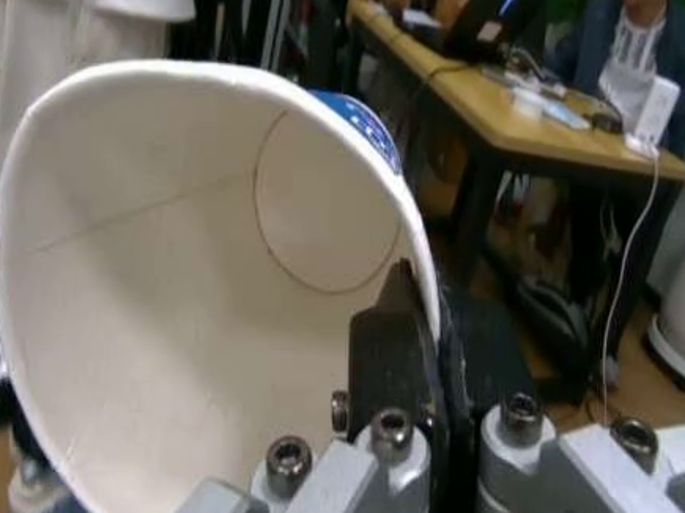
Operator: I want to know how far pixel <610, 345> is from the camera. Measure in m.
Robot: 1.915
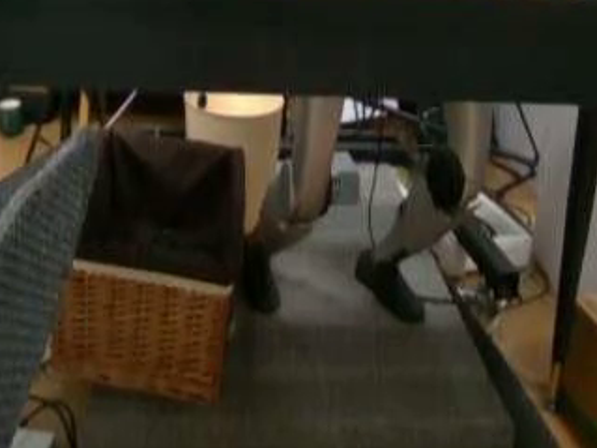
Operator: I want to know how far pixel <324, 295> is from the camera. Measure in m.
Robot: 1.395
